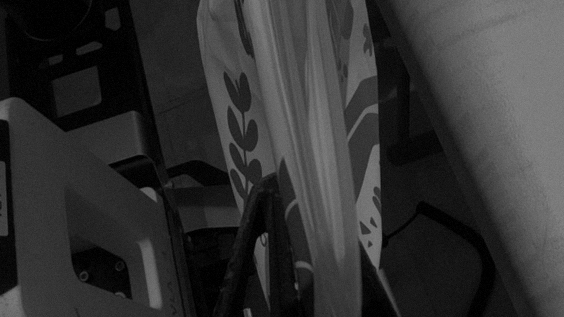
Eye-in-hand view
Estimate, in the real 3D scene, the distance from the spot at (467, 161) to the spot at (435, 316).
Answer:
Approximately 74.3 centimeters
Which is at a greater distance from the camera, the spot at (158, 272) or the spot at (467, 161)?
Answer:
The spot at (158, 272)
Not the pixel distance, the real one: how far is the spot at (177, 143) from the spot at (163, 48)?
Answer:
Approximately 29.0 centimeters
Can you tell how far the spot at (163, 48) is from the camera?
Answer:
Approximately 137.8 centimeters
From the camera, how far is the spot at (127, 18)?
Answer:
Approximately 60.5 centimeters
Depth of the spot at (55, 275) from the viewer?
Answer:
Approximately 26.4 centimeters
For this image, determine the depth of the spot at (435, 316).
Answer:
Approximately 94.8 centimeters
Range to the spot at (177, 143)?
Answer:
Approximately 125.0 centimeters
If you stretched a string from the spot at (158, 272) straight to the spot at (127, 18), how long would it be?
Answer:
Approximately 31.7 centimeters
